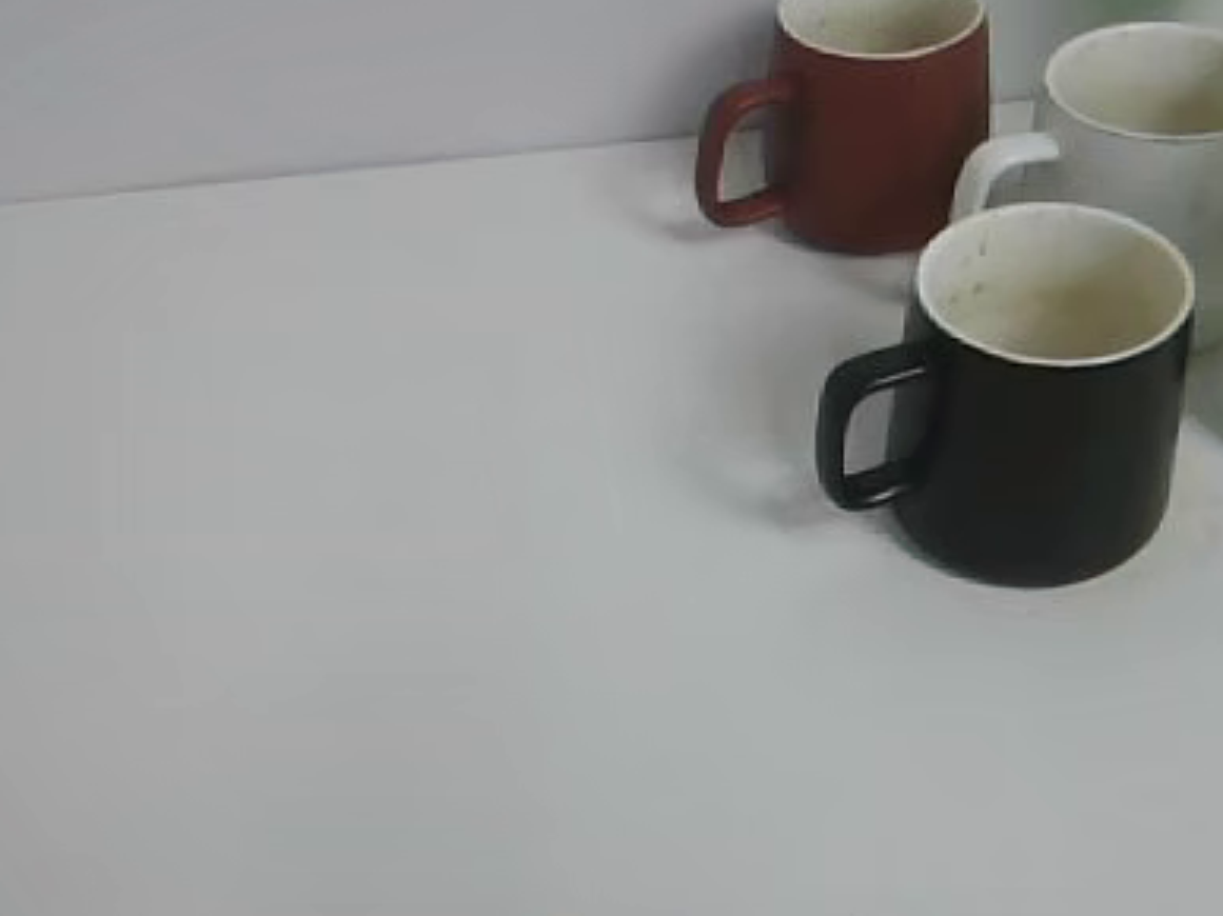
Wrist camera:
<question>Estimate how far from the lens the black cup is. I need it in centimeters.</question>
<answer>The distance from the camera to the black cup is 43.3 centimetres.</answer>
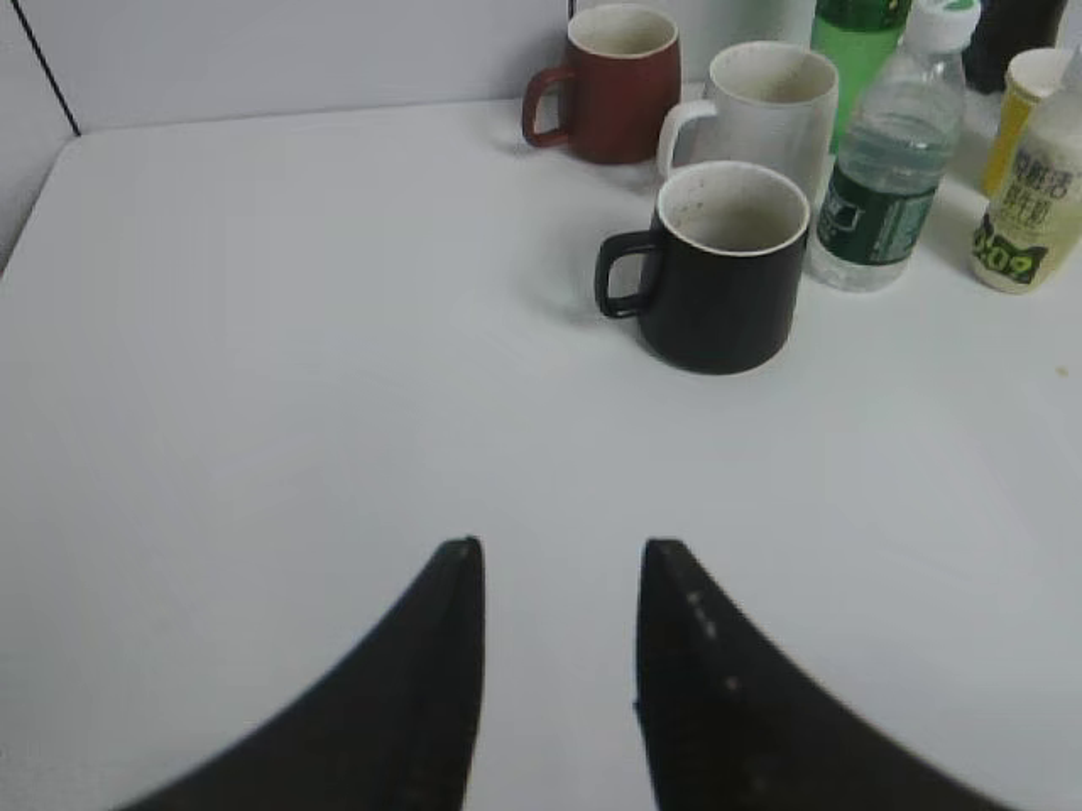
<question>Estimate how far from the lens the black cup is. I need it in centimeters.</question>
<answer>The distance from the camera to the black cup is 42.3 centimetres.</answer>
